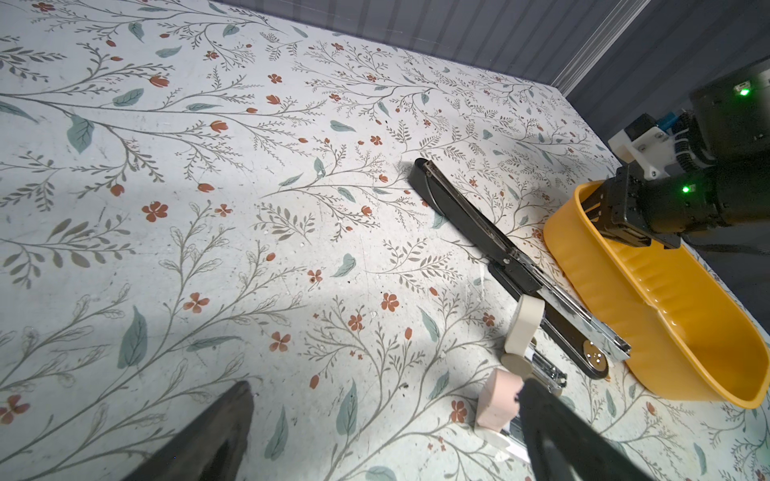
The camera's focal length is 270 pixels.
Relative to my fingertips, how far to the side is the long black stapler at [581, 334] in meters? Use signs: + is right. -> +0.212
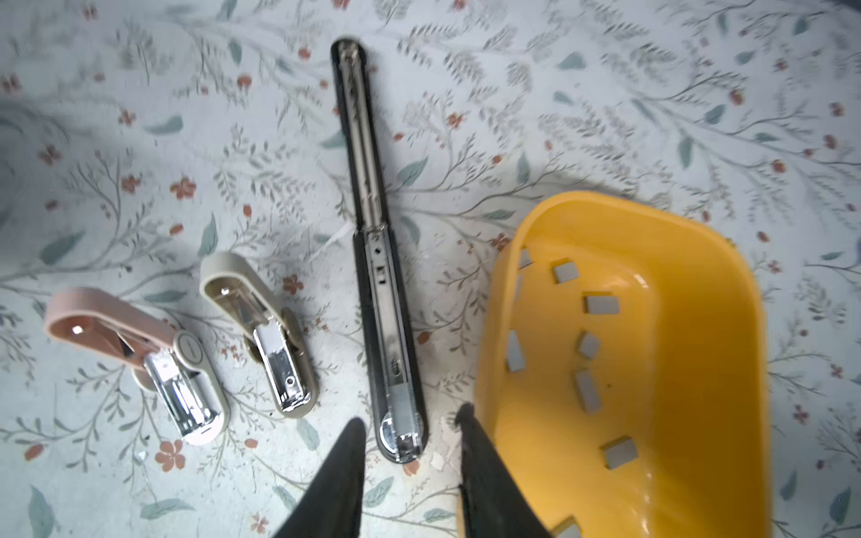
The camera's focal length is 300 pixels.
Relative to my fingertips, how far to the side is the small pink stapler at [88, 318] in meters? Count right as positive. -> -0.158
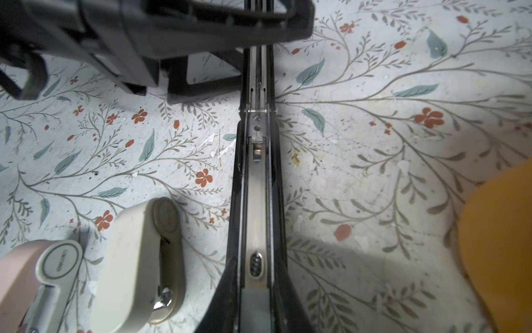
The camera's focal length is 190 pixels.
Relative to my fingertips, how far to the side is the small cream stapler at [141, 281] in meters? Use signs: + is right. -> -0.055
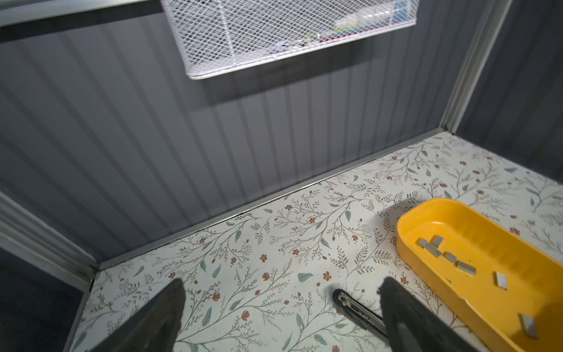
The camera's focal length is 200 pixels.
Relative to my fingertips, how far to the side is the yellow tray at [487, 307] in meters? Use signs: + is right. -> +0.342
